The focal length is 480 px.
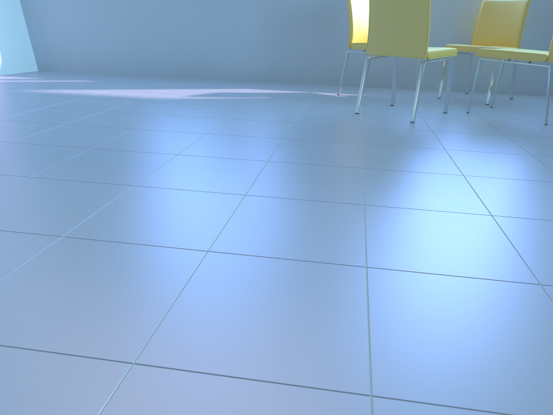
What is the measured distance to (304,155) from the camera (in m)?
1.88

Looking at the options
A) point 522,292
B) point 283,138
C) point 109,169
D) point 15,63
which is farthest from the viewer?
point 15,63

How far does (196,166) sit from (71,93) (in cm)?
199

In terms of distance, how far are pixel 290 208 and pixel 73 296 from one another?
64 centimetres

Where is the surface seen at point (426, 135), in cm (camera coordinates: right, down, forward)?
(72, -34, 231)

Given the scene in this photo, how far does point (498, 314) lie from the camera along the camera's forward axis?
0.87m

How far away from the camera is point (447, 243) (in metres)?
1.15

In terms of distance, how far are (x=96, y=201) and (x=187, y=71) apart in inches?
124

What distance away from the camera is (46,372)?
70 cm

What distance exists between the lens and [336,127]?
2.44 meters

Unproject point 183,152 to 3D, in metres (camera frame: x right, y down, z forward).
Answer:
(-0.36, -0.22, 1.88)

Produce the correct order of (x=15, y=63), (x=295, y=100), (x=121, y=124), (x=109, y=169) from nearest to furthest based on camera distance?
(x=109, y=169)
(x=121, y=124)
(x=295, y=100)
(x=15, y=63)

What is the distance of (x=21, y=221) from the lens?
1.20 meters

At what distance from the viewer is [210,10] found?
13.3 ft

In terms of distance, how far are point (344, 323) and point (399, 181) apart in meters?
0.88

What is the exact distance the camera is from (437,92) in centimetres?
391

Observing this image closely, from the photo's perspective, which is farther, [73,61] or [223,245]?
[73,61]

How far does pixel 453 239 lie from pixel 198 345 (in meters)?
0.72

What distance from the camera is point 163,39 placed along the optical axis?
13.7ft

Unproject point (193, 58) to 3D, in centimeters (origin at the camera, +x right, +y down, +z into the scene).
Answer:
(-73, -131, 421)

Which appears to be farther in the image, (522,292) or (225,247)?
(225,247)

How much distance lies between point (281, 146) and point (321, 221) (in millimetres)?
815

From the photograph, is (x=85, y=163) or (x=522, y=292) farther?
(x=85, y=163)
